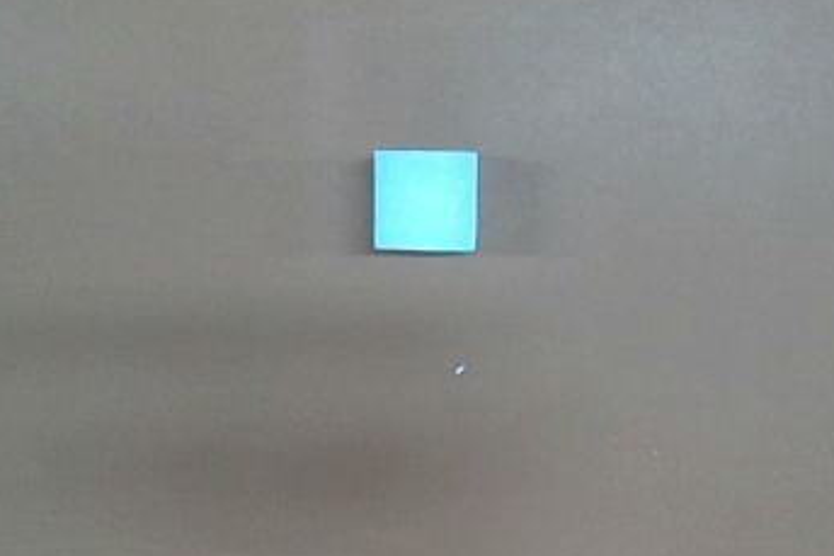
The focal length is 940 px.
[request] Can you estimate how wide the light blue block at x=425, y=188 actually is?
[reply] 6.0 centimeters.
